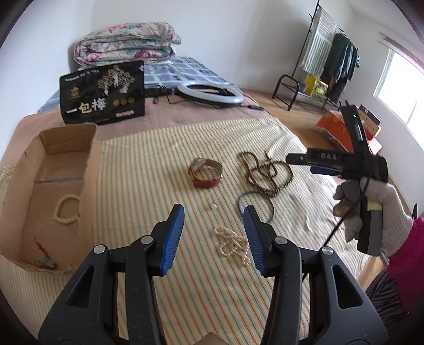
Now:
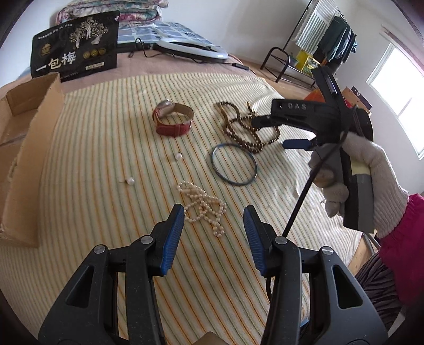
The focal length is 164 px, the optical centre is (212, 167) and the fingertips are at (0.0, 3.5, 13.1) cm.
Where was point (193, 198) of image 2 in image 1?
[226, 238]
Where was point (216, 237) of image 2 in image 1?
[244, 266]
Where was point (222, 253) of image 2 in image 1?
[249, 277]
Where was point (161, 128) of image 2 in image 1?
[198, 183]
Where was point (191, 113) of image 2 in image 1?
[220, 168]
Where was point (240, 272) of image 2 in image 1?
[262, 291]
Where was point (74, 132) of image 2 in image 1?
[119, 183]
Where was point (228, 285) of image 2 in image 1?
[253, 300]
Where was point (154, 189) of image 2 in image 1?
[197, 233]
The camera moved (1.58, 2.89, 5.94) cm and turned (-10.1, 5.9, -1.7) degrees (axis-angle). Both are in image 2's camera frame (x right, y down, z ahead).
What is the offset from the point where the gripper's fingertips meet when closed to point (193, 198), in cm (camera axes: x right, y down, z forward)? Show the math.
Same point in image 1: (226, 238)
Lens distortion: too large to triangulate
Depth by eye ≈ 17.7 cm
Right of the camera = (x - centre x) · depth / focal length = (193 - 212) · 17.7 / 164 = -2.1 cm
Down from the camera = (y - centre y) · depth / focal length = (198 - 167) · 17.7 / 164 = 3.3 cm
Offset = (right, down, depth) - fingertips = (-2.1, 3.3, 17.7) - (0.0, 3.5, 13.1) = (-2.1, -0.2, 4.6) cm
Between the fingers? no
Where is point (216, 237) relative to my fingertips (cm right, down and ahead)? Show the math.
Same point in image 1: (244, 266)
Lens distortion: too large to triangulate
Depth by eye ≈ 15.9 cm
Right of the camera ≈ 0.4 cm
Down from the camera ≈ 7.3 cm
Offset = (right, down, depth) - fingertips = (0.4, 7.3, 15.9) - (0.0, 3.5, 13.1) = (0.4, 3.8, 2.8) cm
Between the fingers? no
